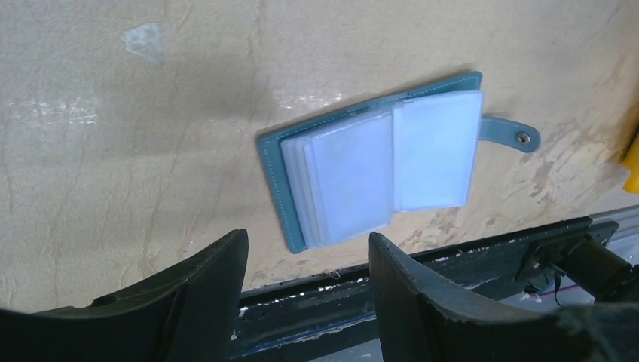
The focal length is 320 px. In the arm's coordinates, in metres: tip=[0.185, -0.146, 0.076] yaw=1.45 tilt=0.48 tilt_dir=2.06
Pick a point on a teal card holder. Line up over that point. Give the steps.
Teal card holder: pixel (506, 132)
Going straight down, the gripper lands at: (269, 170)
Gap right in the picture ≈ 0.189 m
Gap up in the picture ≈ -0.001 m
Picture right, in the arm's axes = (cos(yaw), sin(yaw)) = (cos(1.45), sin(1.45)) = (0.121, 0.993)
Picture up, in the arm's axes = (-sin(yaw), cos(yaw)) = (-0.993, 0.121)
Move = gap right × picture right + gap up × picture up = 0.189 × (0.121, 0.993) + (-0.001) × (-0.993, 0.121) = (0.024, 0.188) m
New position = tip + move = (0.185, -0.146) + (0.024, 0.188) = (0.209, 0.042) m
Distance to move = √(0.024² + 0.188²) = 0.190 m
Already lined up (within 0.02 m)? 0.190 ≥ 0.02, so no
